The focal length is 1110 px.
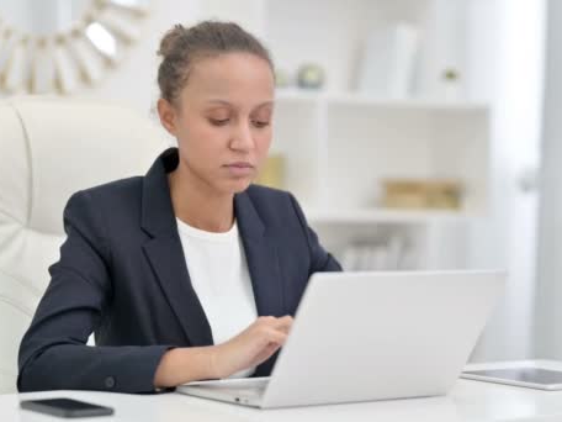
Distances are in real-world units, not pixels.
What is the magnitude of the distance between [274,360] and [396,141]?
2.62m

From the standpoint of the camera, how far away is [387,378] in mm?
1243

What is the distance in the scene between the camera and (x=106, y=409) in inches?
43.5

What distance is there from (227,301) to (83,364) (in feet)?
1.13

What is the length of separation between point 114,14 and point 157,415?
94.9 inches

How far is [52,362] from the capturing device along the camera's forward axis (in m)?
1.41

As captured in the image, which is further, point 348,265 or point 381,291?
point 348,265

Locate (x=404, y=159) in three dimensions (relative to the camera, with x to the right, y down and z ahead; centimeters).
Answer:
(47, -20, 425)

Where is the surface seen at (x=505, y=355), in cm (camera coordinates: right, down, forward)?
(87, 56, 430)

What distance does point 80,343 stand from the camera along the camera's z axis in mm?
1486

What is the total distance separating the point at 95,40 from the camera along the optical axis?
3336 mm

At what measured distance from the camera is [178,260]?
63.7 inches

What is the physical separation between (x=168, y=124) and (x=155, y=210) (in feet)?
0.50

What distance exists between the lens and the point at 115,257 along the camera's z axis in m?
1.59

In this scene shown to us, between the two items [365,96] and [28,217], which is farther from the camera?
[365,96]

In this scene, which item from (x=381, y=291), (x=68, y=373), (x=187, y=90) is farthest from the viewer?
(x=187, y=90)

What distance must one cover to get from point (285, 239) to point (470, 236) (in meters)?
2.38

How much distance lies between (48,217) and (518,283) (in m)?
2.82

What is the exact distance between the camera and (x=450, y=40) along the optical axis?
411 centimetres

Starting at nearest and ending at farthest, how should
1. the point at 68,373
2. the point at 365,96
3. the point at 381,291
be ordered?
the point at 381,291
the point at 68,373
the point at 365,96

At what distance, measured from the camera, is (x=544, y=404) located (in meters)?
1.25

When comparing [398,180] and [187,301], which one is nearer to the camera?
[187,301]

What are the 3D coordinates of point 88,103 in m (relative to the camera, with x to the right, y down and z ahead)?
(-0.34, -0.19, 1.99)
